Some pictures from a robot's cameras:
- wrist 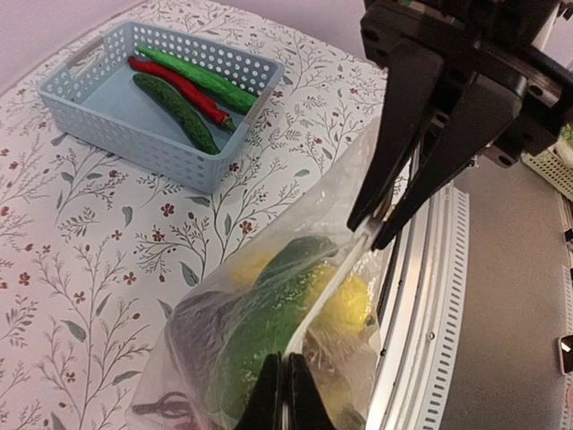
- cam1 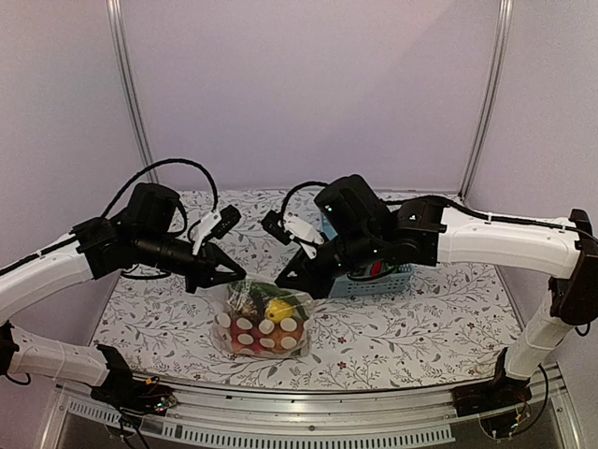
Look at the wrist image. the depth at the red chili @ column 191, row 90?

~0.421 m

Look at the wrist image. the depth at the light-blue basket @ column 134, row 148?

~0.327 m

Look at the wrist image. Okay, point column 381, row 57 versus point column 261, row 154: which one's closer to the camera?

Point column 381, row 57

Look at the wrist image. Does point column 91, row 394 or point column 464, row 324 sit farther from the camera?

Point column 464, row 324

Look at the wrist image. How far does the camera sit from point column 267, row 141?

~0.433 m

